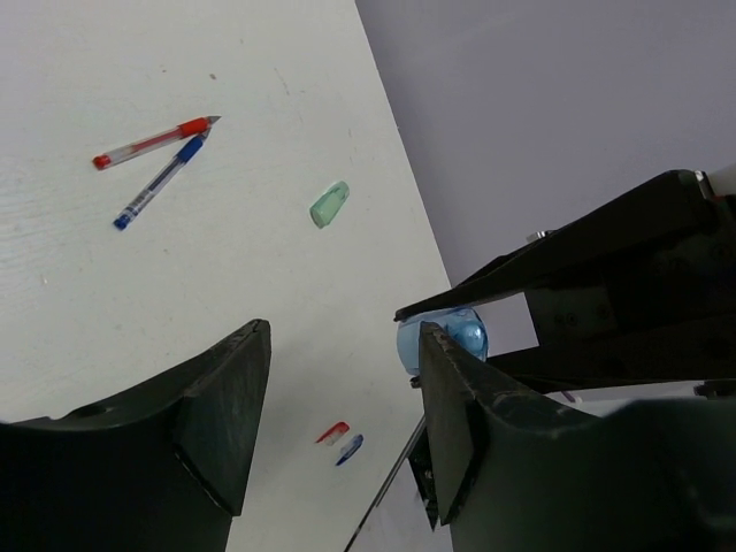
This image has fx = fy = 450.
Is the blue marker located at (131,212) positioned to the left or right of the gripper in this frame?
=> left
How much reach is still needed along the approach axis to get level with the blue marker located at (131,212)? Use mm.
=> about 162 millimeters
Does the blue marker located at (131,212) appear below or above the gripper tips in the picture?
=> above
